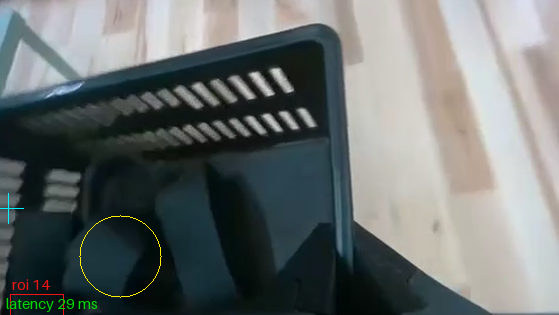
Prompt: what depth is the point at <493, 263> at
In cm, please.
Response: 27.8 centimeters.

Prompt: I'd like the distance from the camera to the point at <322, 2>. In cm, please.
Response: 43.6 centimeters.

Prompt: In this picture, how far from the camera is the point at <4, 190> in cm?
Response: 15.5 centimeters.

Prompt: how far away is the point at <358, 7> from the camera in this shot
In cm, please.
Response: 42.3 centimeters.

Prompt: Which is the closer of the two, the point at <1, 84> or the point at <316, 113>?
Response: The point at <316, 113>.

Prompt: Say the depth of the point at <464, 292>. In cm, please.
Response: 27.4 centimeters.

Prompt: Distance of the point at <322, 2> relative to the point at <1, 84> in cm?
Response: 31.7 centimeters.

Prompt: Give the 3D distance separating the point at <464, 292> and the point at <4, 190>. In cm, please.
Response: 29.1 centimeters.

